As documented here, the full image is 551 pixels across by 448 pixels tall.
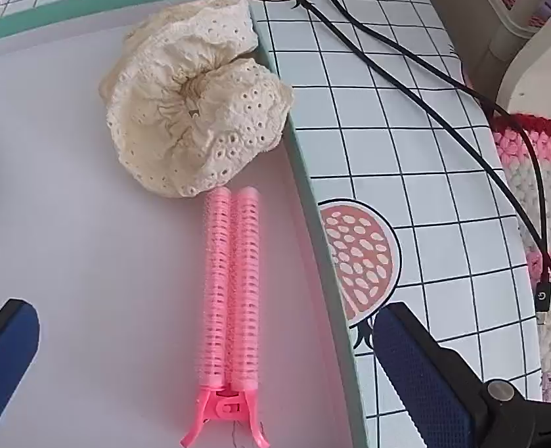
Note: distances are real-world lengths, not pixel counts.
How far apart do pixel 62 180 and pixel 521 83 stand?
270 mm

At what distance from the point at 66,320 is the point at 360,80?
20.7 centimetres

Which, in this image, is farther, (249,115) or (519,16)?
(519,16)

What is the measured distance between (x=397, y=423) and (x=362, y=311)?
0.184 feet

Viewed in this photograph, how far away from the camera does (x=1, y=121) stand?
0.19 m

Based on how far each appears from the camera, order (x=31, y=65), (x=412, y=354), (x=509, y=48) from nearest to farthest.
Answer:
(x=412, y=354) < (x=31, y=65) < (x=509, y=48)

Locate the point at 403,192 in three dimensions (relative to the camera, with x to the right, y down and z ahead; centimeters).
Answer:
(6.8, -1.5, 20.5)

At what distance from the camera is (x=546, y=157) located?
0.740ft

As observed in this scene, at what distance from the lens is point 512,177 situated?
0.22m

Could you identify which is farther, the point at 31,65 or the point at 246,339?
the point at 31,65

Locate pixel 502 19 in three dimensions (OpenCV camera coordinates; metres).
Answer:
(0.195, -0.156, 0.262)

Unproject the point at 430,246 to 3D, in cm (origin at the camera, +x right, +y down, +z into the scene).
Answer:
(7.9, 1.2, 19.6)

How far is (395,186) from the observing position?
0.20m

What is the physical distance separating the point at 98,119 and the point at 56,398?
144 millimetres

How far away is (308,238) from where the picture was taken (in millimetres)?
170

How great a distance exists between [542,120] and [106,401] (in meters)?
0.30

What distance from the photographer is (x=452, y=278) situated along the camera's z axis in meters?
0.19

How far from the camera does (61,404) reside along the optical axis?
0.15 meters

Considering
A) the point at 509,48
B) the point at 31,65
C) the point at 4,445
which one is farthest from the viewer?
the point at 509,48

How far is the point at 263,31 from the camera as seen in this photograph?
0.24 meters

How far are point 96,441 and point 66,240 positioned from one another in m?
0.10

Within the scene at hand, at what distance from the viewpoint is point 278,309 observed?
172 millimetres

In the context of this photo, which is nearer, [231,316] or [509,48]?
[231,316]
